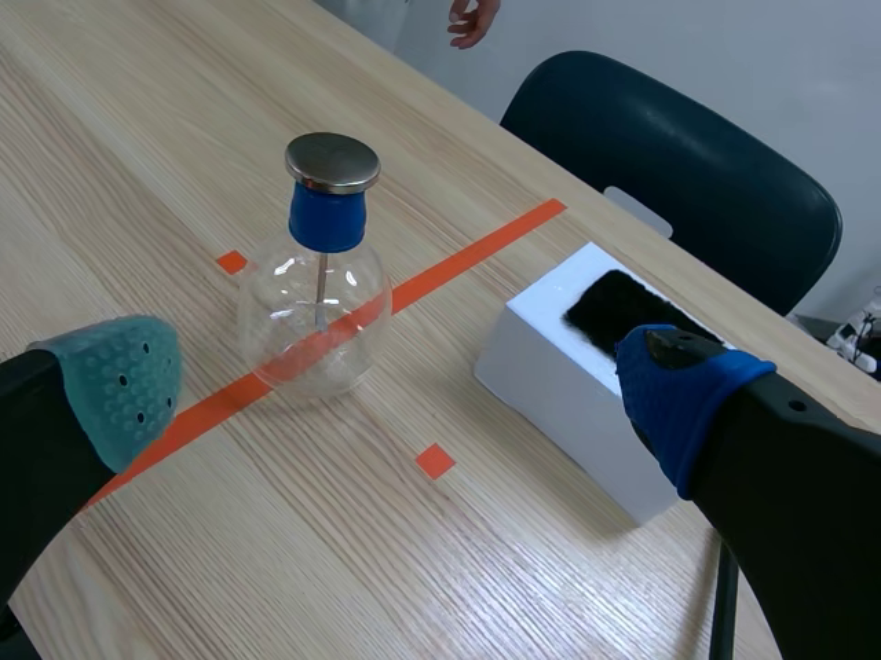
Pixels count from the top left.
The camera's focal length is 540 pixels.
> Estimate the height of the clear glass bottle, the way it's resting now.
around 15.6 cm
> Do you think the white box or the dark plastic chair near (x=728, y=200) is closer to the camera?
the white box
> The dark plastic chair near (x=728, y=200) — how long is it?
around 42.8 cm
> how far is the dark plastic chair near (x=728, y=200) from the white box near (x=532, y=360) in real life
around 44.9 cm
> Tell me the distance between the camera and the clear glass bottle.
around 29.7 cm
